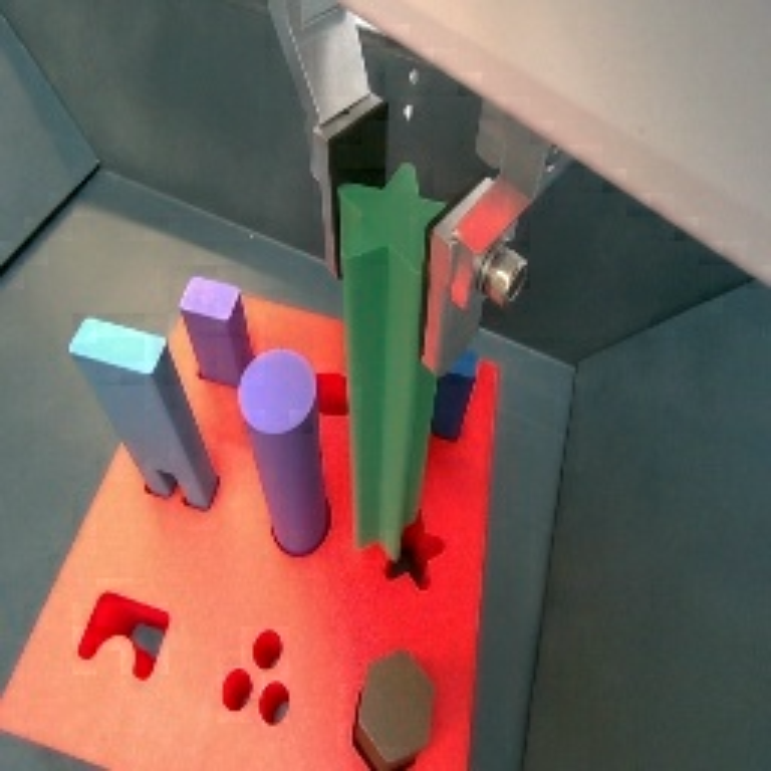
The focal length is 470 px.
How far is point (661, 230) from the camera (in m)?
0.32
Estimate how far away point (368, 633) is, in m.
0.25
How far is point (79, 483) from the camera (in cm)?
33.5
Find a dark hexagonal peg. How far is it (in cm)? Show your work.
Pixel: (393, 712)
Endpoints: (360, 706), (431, 716)
Span in the image = √((431 − 360)² + (716 − 706)²) = 72 px
Physical span ≈ 3.0 cm
Depth = focal length × physical span ÷ span in the image = 470 × 3.0 ÷ 72 = 19.6 cm
